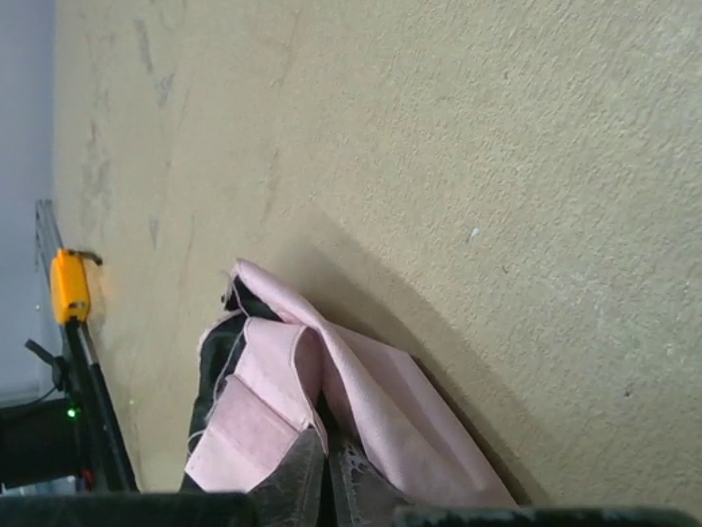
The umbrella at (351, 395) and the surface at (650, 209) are 6.8 centimetres apart.
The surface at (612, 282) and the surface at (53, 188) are 62.7 centimetres apart.
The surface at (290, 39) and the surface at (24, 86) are 50.2 centimetres apart.
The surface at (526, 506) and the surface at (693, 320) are 4.9 centimetres apart.
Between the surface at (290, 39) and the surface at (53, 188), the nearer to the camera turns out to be the surface at (290, 39).
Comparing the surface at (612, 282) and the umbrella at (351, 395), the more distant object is the umbrella at (351, 395).
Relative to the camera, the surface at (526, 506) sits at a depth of 11.0 centimetres.
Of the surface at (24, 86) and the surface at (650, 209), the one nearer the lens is the surface at (650, 209).
